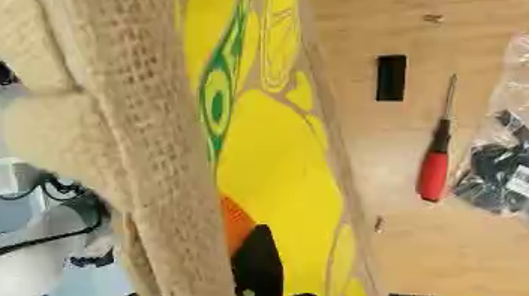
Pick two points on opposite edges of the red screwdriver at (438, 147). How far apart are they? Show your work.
Actual size ≈ 17.5 cm
Edge pixels: (428, 201), (453, 75)
Size in pixels = √((453 − 428)² + (201 − 75)²) = 128 px
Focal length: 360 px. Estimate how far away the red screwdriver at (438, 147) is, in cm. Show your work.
Distance = focal length × actual size ÷ size in pixels = 360 × 17.5 ÷ 128 = 49.2 cm
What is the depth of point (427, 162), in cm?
49.1
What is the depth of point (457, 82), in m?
0.48
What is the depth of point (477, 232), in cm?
50.3
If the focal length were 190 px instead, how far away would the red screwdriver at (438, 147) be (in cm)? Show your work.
Distance = focal length × actual size ÷ size in pixels = 190 × 17.5 ÷ 128 = 26.0 cm
